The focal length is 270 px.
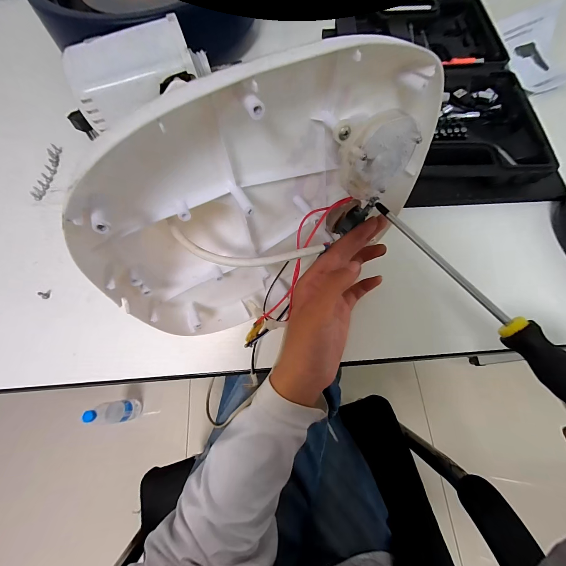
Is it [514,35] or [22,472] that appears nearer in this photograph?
[514,35]

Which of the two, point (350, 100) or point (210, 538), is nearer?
point (350, 100)

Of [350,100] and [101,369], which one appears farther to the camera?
[101,369]

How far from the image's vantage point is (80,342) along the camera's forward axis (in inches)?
37.89

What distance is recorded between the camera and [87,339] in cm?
97.1

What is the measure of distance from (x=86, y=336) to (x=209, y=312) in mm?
965

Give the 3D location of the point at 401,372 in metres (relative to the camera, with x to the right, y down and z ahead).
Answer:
(0.445, 0.334, 1.001)

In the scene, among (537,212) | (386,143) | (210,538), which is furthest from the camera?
(537,212)

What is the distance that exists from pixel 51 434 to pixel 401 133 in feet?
5.101

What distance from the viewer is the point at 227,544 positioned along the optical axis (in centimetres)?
21.0

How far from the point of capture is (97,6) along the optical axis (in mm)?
364

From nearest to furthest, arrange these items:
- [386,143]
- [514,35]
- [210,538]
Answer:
[386,143], [210,538], [514,35]

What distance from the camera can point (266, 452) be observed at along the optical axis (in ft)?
0.700

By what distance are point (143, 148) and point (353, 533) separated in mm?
462

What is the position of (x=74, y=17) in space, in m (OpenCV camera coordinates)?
(-0.265, -0.337, 0.341)

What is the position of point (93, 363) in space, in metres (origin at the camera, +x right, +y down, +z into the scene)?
(-0.706, 0.301, 1.001)

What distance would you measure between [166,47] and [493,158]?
1.189 ft

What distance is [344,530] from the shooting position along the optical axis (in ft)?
1.107

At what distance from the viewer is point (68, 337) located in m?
0.929

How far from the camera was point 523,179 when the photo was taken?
293mm

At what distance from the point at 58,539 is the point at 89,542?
0.114 meters

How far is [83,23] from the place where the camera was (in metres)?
0.351

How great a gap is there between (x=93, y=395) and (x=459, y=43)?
5.335 ft
